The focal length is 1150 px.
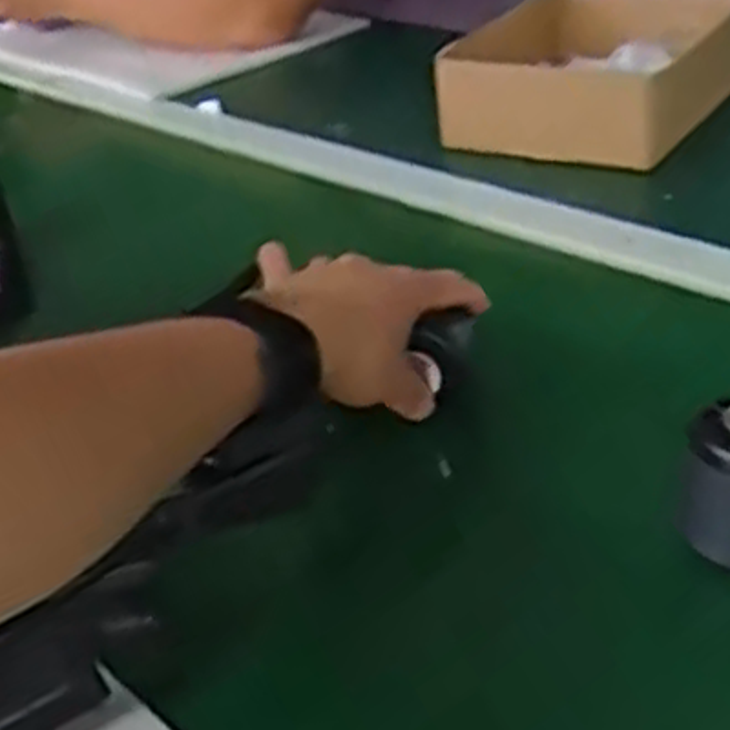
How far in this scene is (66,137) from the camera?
1.12m

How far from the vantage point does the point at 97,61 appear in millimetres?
1215

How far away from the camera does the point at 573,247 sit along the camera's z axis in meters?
0.76

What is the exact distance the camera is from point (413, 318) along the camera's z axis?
0.53 meters

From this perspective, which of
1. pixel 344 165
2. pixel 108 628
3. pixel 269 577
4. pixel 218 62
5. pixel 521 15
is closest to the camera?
pixel 108 628

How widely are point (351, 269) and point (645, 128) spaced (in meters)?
0.37

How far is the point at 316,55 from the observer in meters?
1.21

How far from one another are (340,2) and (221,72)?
0.511 feet

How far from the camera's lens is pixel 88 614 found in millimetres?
430

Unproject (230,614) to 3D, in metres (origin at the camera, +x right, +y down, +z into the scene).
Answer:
(-0.057, 0.106, 0.488)

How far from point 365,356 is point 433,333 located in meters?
0.09

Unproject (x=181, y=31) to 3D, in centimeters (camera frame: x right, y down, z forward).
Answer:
(-19.6, -35.6, 121.5)

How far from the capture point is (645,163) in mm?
838

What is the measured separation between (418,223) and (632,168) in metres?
0.16

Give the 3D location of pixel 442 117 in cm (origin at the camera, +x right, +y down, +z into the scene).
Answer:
(6.0, -19.1, 89.0)

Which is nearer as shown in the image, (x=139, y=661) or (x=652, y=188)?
(x=139, y=661)

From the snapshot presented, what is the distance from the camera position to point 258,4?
3.970ft

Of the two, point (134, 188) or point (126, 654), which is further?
point (134, 188)

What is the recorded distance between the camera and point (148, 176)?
0.92 m

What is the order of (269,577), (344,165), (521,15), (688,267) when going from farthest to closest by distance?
(521,15)
(344,165)
(688,267)
(269,577)

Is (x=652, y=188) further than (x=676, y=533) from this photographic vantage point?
Yes

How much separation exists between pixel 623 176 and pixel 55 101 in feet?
2.26
